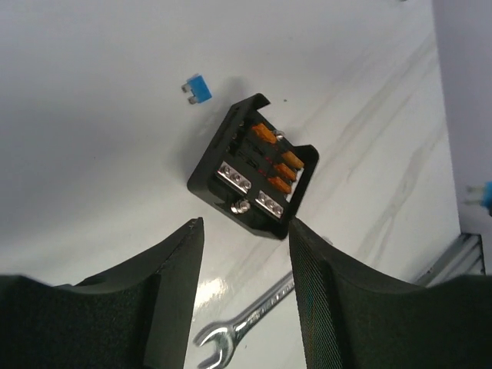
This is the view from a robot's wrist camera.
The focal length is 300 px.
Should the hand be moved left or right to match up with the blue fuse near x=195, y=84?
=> Left
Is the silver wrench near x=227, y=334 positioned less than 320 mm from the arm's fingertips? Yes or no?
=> Yes
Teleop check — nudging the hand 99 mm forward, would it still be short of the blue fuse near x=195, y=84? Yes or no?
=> Yes
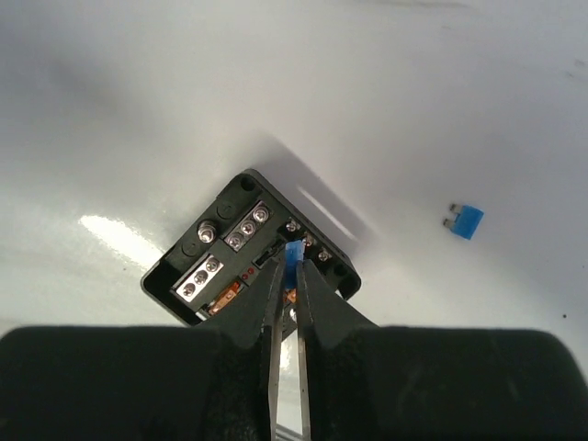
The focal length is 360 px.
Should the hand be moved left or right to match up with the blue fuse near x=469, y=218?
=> Right
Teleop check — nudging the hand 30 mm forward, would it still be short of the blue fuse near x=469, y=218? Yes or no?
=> Yes
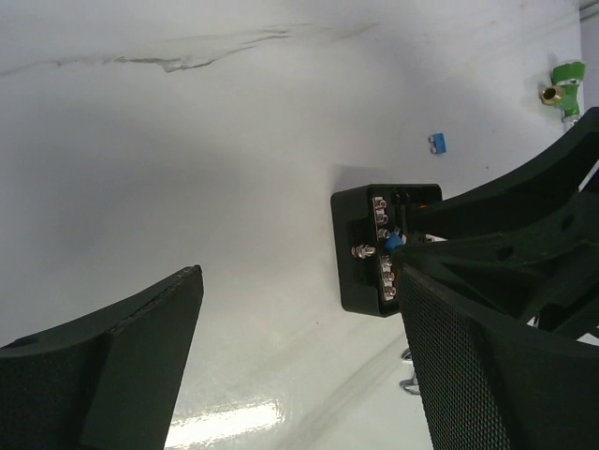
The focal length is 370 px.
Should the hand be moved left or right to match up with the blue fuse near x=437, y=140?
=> Right
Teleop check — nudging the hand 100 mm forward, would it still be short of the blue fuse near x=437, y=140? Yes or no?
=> Yes
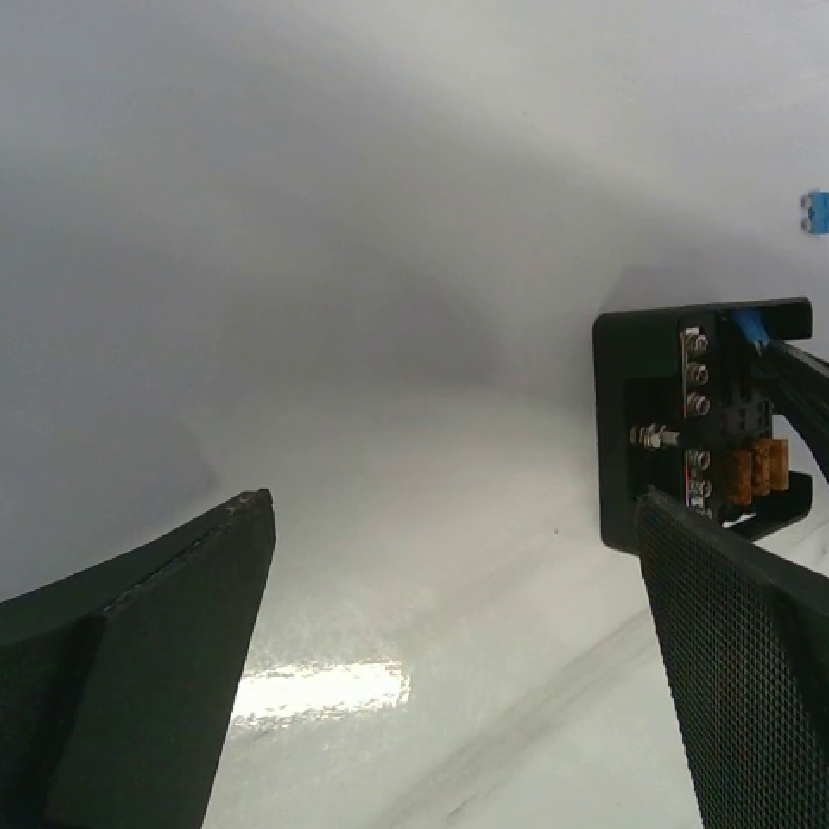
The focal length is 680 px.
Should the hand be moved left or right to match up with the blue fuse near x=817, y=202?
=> Right
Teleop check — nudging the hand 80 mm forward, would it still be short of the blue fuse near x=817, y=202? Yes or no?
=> Yes
